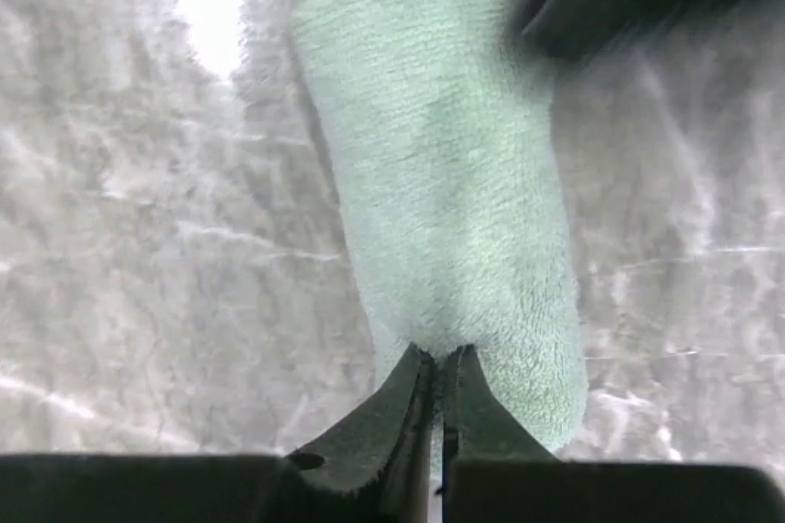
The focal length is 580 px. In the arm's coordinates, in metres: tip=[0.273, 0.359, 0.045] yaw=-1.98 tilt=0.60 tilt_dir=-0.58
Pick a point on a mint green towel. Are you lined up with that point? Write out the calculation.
Mint green towel: pixel (436, 130)
Spot straight below the gripper: (434, 312)
Error right in the image ≈ -0.002 m
Error up in the image ≈ 0.057 m
Image right, in the arm's axes = (cos(yaw), sin(yaw)) = (cos(-1.98), sin(-1.98)) = (-0.398, -0.917)
Image up, in the arm's axes = (-sin(yaw), cos(yaw)) = (0.917, -0.398)
Move = error right × image right + error up × image up = -0.002 × (-0.398, -0.917) + 0.057 × (0.917, -0.398) = (0.053, -0.021) m
Goal = tip + move = (0.273, 0.359) + (0.053, -0.021) = (0.326, 0.338) m
Length of the move = √(0.053² + (-0.021)²) = 0.057 m
Lined up (within 0.02 m)? 0.057 ≥ 0.02, so no
